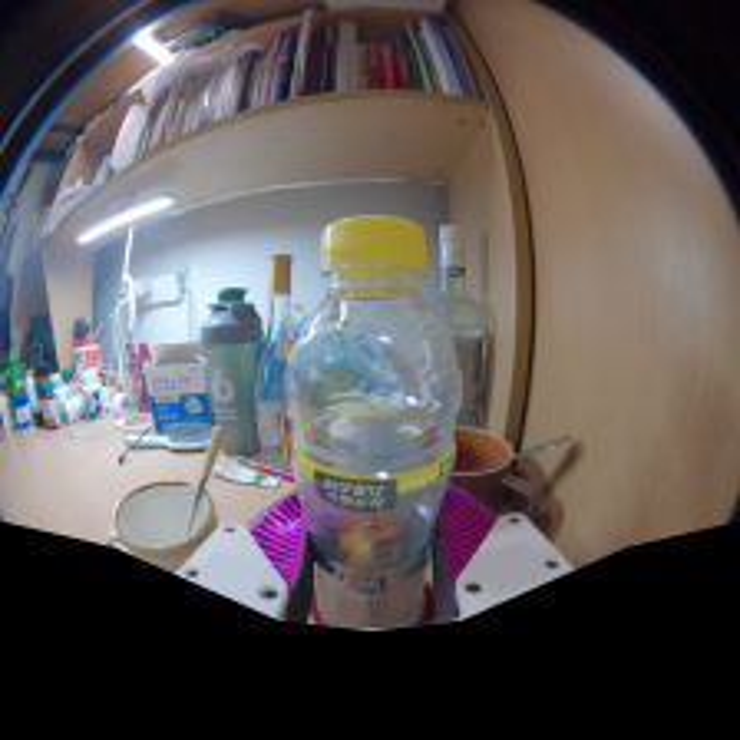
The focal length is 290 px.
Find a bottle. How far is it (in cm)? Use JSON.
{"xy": [374, 384], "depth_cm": 7.5}
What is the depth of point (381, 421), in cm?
7.5
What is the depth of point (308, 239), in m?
0.582
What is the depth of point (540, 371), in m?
0.243
